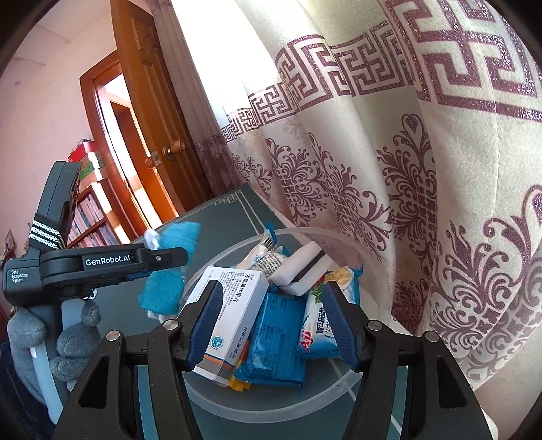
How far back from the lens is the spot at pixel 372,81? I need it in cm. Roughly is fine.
12
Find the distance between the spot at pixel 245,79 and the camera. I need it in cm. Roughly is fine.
23
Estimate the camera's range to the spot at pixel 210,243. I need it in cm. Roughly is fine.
39
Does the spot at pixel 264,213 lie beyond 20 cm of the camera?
Yep.
